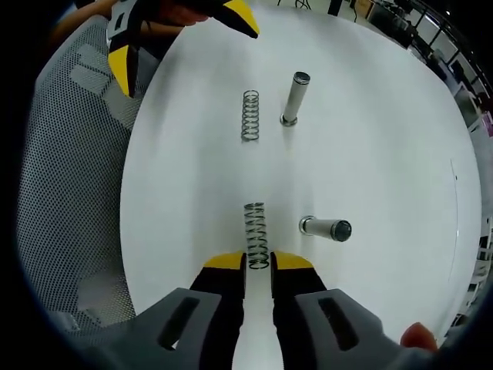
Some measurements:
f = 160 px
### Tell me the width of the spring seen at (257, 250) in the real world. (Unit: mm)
approximately 15 mm

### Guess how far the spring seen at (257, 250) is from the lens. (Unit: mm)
approximately 120 mm

